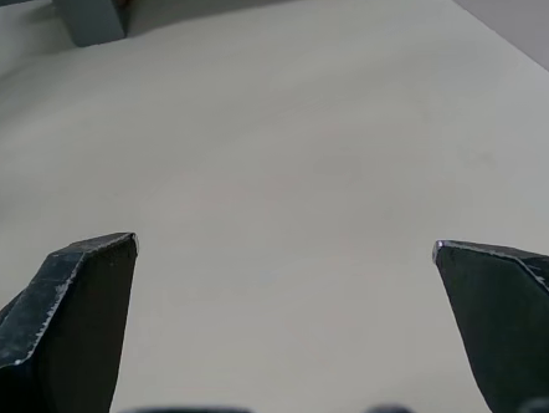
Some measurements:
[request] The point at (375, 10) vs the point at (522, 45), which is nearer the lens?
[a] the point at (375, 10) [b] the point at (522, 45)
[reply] b
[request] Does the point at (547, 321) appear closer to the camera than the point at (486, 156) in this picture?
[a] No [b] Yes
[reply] b
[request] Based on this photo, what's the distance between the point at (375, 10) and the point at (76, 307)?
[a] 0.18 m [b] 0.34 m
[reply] b
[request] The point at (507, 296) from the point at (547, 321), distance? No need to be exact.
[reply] 0.01 m
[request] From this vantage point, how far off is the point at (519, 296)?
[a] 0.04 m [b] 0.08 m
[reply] b
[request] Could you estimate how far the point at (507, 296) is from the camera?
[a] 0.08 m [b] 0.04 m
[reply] a
